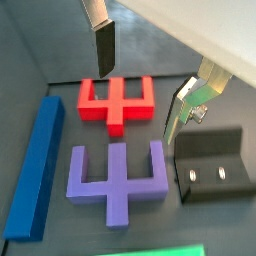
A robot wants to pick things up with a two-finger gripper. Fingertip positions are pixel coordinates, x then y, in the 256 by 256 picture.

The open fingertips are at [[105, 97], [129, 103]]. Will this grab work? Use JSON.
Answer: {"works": true}

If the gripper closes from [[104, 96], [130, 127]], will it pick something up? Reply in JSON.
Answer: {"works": true}

